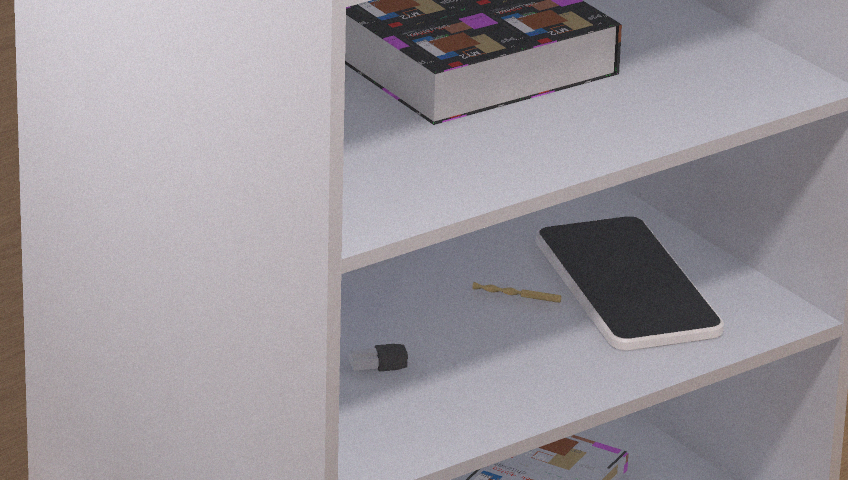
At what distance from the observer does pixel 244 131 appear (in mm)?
1922

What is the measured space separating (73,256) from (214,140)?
20.5 centimetres

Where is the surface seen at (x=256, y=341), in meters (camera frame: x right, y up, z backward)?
(-0.091, -0.055, -1.971)

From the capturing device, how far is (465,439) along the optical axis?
203.1 cm

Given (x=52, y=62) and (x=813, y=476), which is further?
(x=813, y=476)

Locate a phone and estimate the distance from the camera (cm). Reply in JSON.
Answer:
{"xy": [629, 283], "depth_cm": 217.9}

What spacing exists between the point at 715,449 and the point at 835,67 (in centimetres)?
30.9

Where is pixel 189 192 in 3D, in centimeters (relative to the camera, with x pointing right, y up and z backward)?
(-12.8, 2.6, -198.9)

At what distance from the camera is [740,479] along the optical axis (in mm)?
2285

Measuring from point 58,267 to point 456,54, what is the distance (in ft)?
0.925

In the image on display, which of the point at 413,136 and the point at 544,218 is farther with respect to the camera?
the point at 544,218

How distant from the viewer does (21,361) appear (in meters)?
3.941

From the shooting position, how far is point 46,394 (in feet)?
7.219

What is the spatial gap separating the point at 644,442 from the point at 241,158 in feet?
1.617

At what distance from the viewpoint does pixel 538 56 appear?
2.061 m

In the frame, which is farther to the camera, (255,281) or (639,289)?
(639,289)

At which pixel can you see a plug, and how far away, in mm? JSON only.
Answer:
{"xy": [380, 358], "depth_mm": 2089}

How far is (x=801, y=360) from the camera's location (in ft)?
7.223

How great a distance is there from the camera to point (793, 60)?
212.2cm
